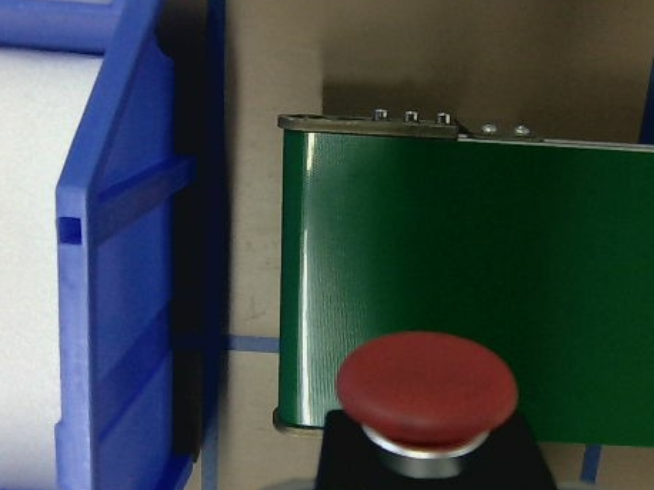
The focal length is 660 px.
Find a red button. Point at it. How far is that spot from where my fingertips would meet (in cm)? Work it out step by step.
Where the fingertips would meet: at (434, 450), depth ≈ 16.0 cm
Red button: at (429, 389), depth ≈ 13.6 cm
Ahead = object depth − fingertip depth = 13.6 − 16.0 = -2.4 cm
Right of the fingertips ≈ -0.3 cm
Down from the fingertips ≈ -2.1 cm
Total distance = √(ahead² + right² + down²) = √((-2.4)² + (-0.3)² + (-2.1)²) = 3.2 cm
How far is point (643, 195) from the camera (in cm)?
29.1
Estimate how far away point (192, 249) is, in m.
0.370
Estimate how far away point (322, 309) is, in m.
0.305
